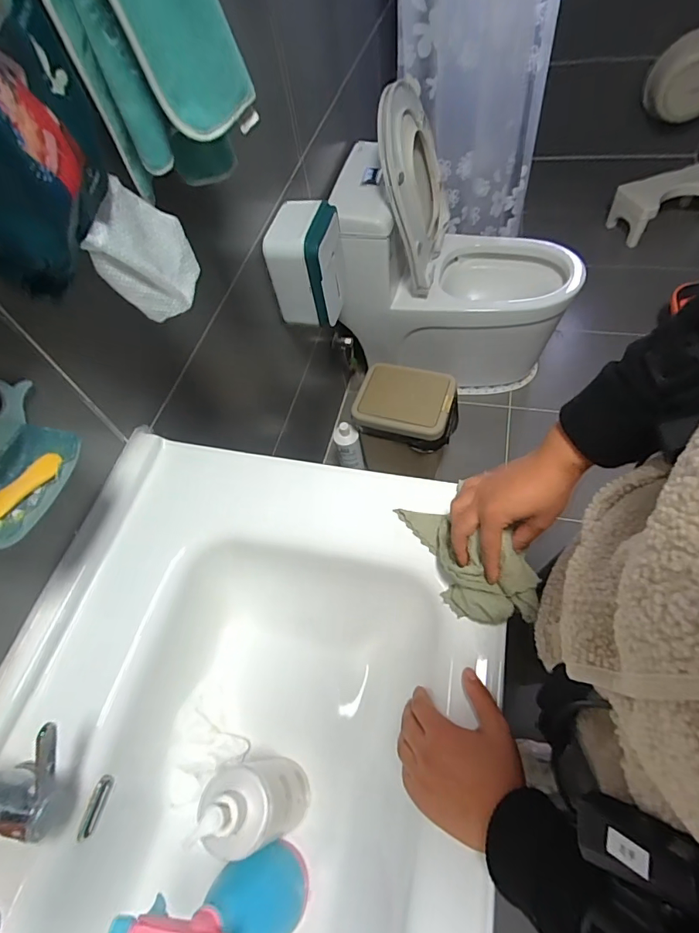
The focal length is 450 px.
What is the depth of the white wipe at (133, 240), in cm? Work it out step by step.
Opposite edges: (92, 223), (195, 293)
Physical size: about 12.1 cm
Apparent size = sqrt((195 - 92)^2 + (293 - 223)^2) = 125 px
Depth = focal length * physical size / apparent size = 450 * 12.1 / 125 = 43.6 cm
